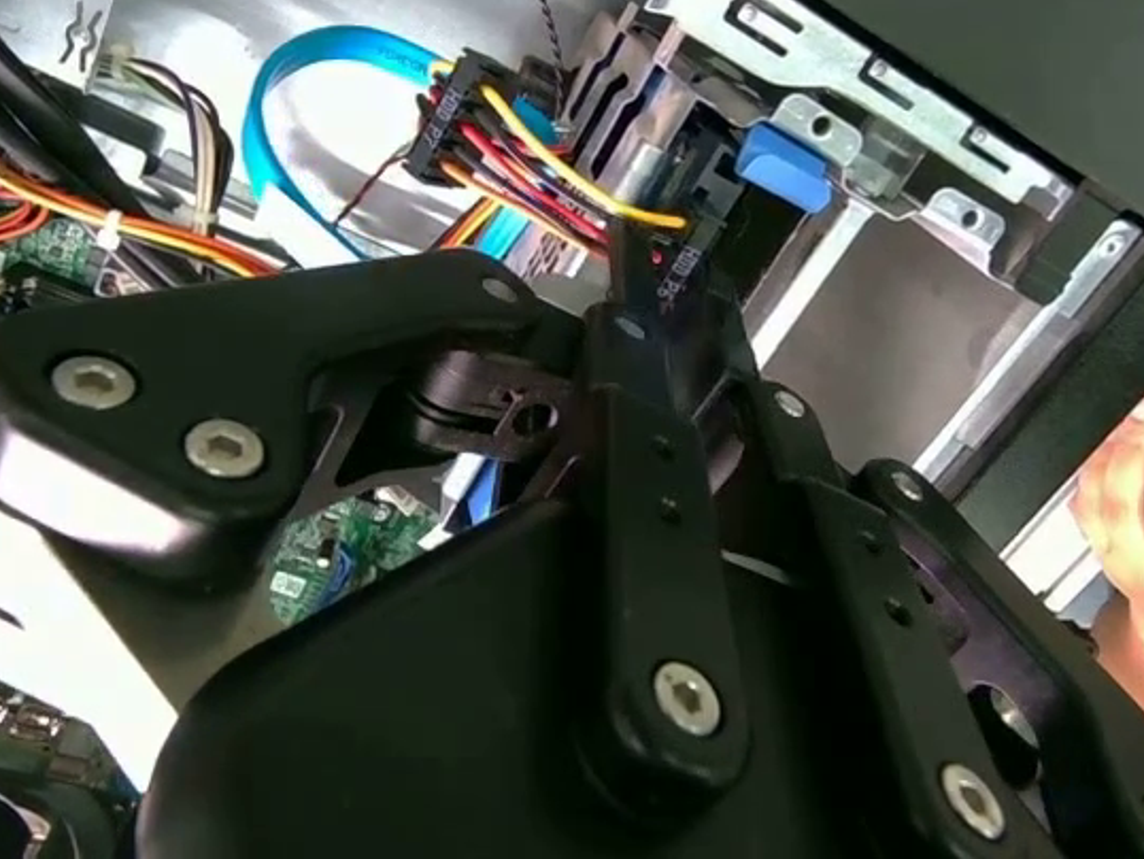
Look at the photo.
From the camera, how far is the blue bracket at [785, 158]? 5.6 in
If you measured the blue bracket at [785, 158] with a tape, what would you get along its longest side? 0.7 in
